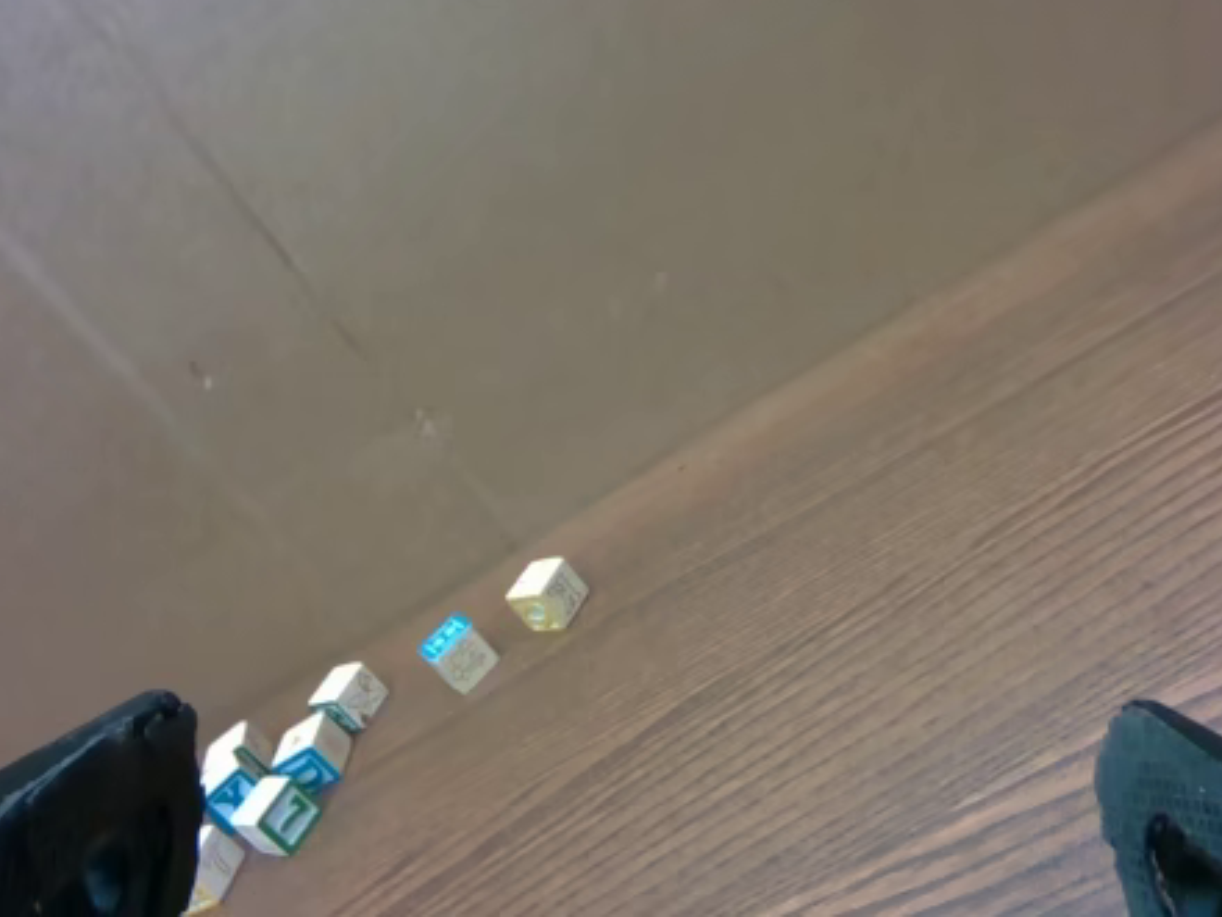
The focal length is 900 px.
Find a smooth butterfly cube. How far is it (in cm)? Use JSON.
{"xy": [279, 815], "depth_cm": 49.1}
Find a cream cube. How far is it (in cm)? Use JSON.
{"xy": [551, 593], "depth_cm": 52.3}
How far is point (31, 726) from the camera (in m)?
0.71
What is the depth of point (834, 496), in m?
0.48
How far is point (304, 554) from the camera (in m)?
0.66
